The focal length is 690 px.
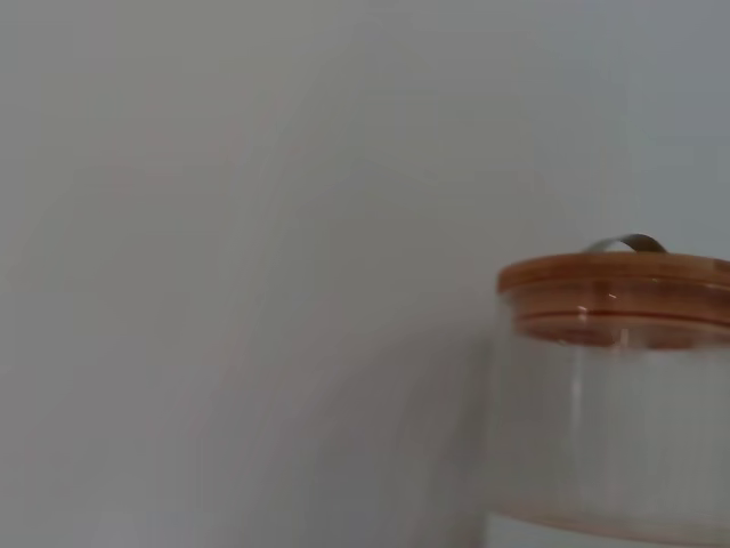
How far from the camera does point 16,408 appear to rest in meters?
0.376

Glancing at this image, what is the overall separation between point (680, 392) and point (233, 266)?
256 millimetres

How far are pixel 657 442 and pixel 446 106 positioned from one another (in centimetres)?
24.7

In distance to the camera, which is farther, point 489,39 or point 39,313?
point 489,39

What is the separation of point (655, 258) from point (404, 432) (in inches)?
7.06

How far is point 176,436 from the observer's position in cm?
39.5

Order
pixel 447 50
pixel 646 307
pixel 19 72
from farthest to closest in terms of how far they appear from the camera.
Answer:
pixel 447 50
pixel 19 72
pixel 646 307

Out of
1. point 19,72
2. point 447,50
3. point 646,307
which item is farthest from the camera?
point 447,50

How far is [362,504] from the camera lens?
41.6 centimetres

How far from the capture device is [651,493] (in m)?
0.345

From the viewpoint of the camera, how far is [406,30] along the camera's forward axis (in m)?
0.473

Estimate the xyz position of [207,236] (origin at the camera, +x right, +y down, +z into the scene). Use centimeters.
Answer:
(-9.0, -2.4, 41.5)

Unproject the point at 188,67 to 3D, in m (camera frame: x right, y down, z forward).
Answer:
(-0.104, -0.129, 0.430)

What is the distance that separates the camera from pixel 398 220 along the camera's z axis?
448mm

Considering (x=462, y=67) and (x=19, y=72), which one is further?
(x=462, y=67)

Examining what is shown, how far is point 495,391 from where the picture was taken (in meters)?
0.418

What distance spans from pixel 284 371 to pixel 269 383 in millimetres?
11

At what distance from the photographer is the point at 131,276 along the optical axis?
401 mm

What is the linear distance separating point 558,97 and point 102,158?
1.006 feet

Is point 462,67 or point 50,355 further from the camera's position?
point 462,67

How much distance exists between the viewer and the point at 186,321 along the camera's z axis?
1.329ft

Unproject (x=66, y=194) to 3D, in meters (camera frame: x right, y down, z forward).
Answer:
(-0.166, -0.047, 0.399)

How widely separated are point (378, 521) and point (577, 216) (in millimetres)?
241
